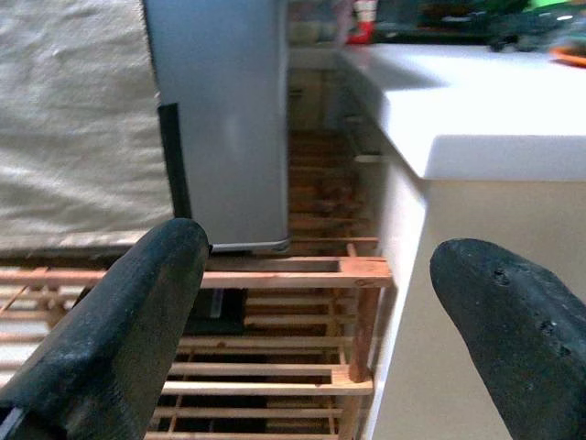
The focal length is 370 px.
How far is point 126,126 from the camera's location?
0.302m

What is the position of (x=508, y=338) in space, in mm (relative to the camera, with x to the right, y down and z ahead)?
(42, 24, 72)

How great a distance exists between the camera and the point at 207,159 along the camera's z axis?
31.5 cm

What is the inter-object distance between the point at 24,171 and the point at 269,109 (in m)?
0.230

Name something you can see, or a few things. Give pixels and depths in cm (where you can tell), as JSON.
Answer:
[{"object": "white counter", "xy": [477, 111]}, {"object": "fridge", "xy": [221, 118], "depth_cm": 29.8}]

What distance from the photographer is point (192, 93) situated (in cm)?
28.8

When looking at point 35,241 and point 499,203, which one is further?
point 35,241

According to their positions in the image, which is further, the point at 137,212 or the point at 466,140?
the point at 137,212

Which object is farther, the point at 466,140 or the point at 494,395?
the point at 466,140

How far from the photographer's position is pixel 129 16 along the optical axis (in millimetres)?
262

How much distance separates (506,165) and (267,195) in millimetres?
190

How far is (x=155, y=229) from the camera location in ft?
0.289

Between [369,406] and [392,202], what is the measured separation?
27.8cm

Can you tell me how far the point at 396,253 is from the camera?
1.200 feet

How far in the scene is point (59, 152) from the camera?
31.9cm

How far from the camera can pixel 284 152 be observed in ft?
1.041

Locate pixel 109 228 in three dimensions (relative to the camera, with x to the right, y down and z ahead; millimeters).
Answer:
(-176, 12, 354)

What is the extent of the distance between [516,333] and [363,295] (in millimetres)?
338
